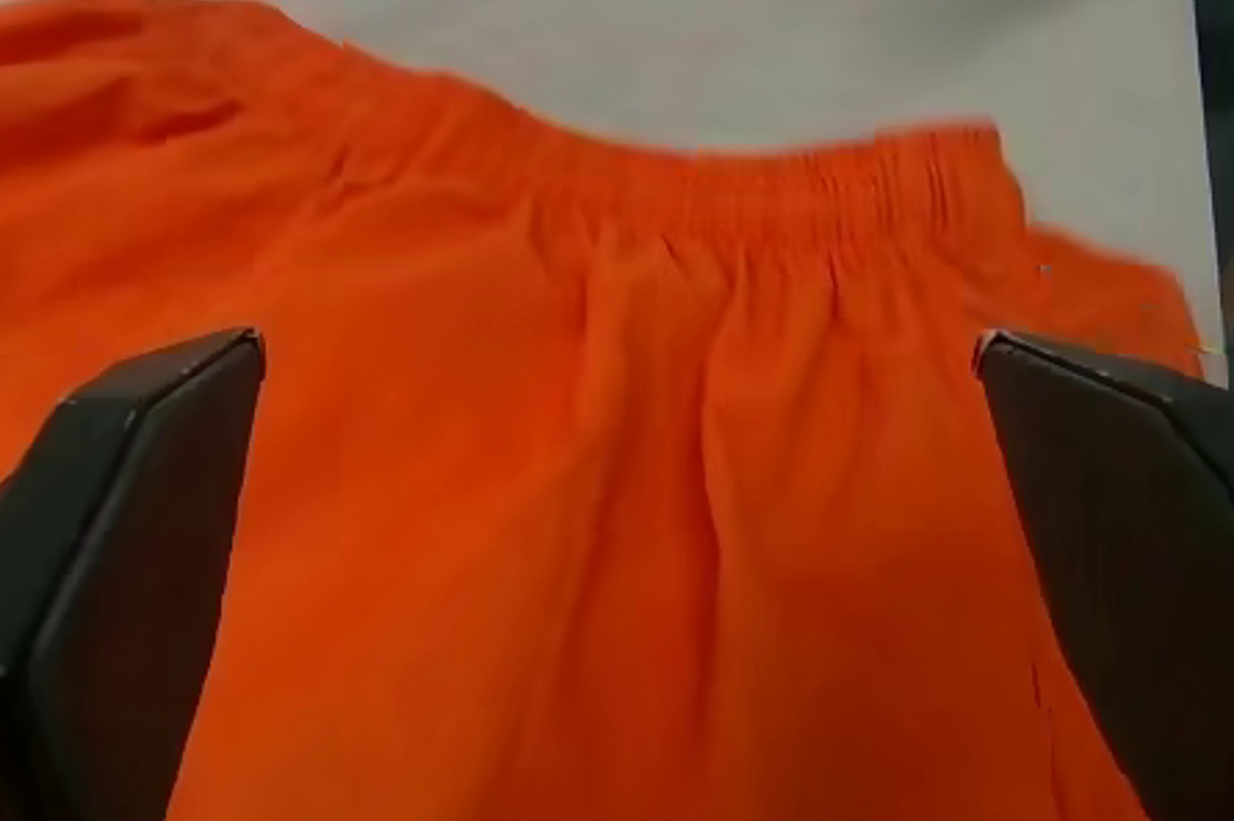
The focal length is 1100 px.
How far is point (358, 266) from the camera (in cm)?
23.8
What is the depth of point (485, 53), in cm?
30.1
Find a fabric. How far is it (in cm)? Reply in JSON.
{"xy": [634, 601], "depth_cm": 19.4}
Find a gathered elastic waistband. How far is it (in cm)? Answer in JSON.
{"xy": [388, 117], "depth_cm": 26.3}
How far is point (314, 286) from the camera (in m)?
0.236
